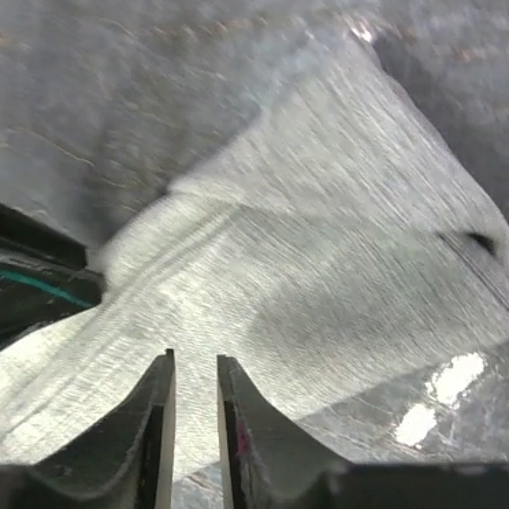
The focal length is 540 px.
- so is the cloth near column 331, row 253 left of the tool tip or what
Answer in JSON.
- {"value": false}
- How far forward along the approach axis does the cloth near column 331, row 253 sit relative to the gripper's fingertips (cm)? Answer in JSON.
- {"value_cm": 3.1}
